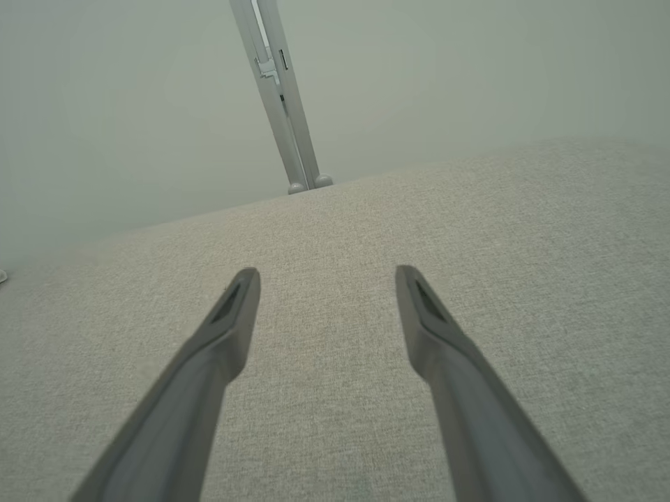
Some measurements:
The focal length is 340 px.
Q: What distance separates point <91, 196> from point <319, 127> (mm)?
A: 508
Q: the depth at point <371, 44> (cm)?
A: 60.9
